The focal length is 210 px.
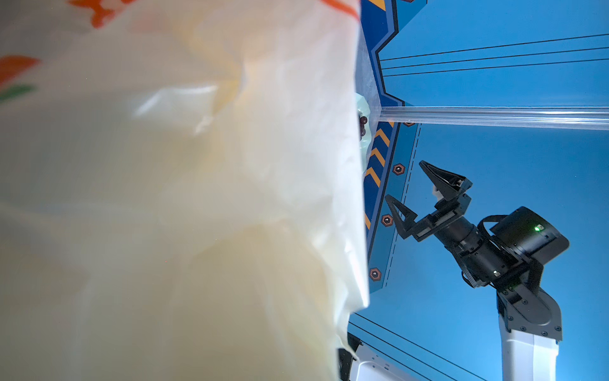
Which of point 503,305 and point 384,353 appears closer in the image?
point 503,305

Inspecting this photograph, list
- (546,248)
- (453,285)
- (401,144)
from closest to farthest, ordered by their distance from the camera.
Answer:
(546,248) < (453,285) < (401,144)

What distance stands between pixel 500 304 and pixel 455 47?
549 millimetres

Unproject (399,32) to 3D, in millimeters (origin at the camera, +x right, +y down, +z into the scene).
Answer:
(261, -375, 550)

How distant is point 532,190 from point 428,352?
56.9 centimetres

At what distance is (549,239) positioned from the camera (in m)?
0.32

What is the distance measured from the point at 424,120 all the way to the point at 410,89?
151 mm

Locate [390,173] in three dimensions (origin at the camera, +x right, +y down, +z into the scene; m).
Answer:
(0.377, -0.055, 0.877)

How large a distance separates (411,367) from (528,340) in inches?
19.92

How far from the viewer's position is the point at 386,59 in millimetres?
643

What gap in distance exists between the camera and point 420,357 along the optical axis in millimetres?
689

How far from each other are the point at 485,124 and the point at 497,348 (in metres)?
0.65

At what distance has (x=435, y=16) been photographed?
0.49 metres

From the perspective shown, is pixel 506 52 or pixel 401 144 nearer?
pixel 506 52

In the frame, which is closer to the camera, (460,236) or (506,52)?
(460,236)

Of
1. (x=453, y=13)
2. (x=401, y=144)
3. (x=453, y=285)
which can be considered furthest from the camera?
(x=401, y=144)

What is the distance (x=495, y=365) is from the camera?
607mm

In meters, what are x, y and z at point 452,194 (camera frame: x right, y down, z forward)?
(0.264, 0.011, 0.364)

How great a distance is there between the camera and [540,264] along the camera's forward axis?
32.2 cm

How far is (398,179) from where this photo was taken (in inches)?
33.80

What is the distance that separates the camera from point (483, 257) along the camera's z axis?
14.06 inches

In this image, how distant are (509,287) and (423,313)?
0.46 meters

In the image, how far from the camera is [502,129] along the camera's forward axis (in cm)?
72.2
